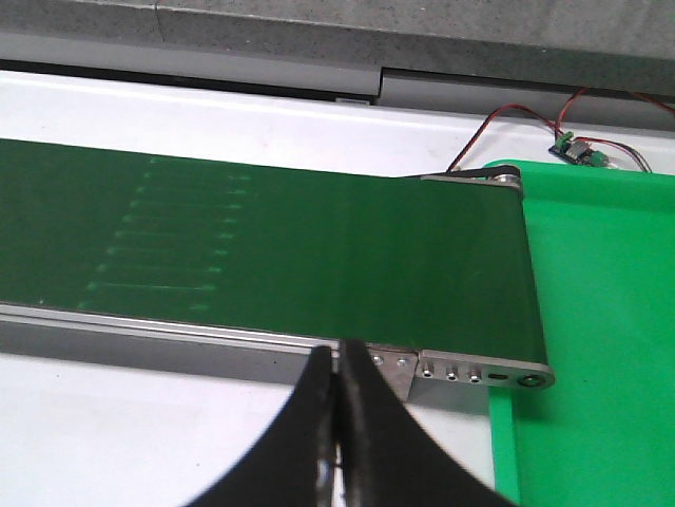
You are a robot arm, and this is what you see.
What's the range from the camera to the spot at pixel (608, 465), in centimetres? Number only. 33.3
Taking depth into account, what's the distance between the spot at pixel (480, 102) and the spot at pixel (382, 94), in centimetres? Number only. 10.5
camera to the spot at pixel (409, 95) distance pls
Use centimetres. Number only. 56.4
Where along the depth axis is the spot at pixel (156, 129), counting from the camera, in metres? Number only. 0.530
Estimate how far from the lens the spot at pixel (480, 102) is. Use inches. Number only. 22.0
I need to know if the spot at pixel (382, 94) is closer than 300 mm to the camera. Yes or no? no
